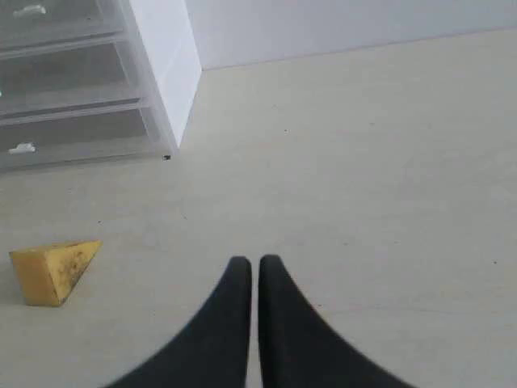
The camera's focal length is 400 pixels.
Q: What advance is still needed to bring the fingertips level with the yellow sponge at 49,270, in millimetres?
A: About 167mm.
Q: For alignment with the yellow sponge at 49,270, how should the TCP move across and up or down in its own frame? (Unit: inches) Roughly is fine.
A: Left: 6in, then down: 4in.
